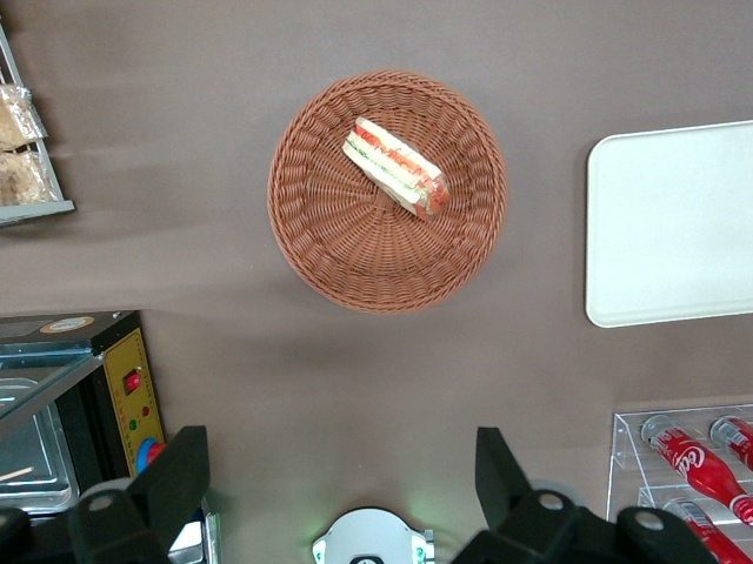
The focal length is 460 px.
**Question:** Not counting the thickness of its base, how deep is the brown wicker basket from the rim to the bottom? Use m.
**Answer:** 0.047 meters.

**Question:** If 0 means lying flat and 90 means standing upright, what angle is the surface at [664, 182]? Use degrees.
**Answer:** 0°.

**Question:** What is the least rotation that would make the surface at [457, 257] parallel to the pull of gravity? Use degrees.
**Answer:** 39°.

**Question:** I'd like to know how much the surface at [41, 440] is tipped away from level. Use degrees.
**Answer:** 8°.

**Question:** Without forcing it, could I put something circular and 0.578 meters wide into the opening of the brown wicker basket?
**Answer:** No.

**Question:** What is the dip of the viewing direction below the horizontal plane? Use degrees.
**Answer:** 75°.

